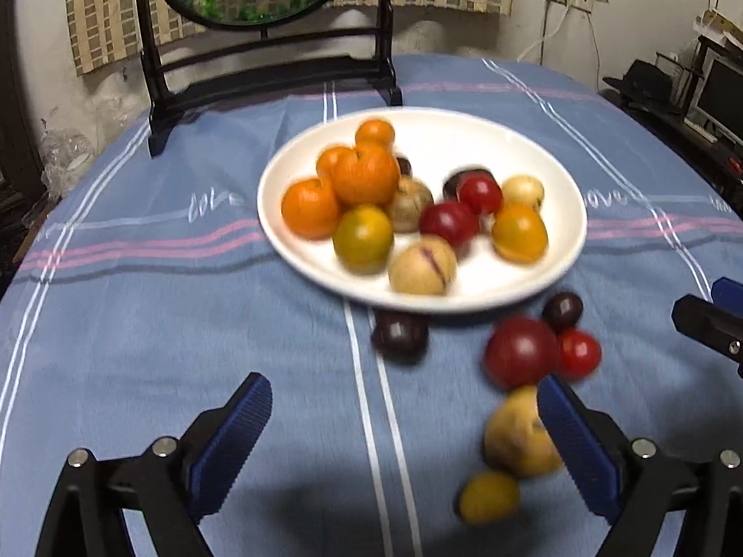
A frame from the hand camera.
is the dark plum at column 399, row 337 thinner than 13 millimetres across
No.
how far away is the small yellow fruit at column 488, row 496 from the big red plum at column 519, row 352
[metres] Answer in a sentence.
The actual distance between the big red plum at column 519, row 352 and the small yellow fruit at column 488, row 496 is close to 0.071 metres.
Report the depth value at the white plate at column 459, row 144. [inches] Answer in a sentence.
The z-distance from the camera to the white plate at column 459, row 144 is 13.1 inches.
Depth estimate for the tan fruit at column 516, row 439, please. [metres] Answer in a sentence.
The camera is separated from the tan fruit at column 516, row 439 by 0.136 metres.
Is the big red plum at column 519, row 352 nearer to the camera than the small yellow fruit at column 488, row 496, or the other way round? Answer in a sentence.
Looking at the small yellow fruit at column 488, row 496 and the big red plum at column 519, row 352, what sits nearer the lens is the small yellow fruit.
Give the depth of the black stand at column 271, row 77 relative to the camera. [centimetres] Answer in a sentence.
The black stand at column 271, row 77 sits 41.1 centimetres from the camera.
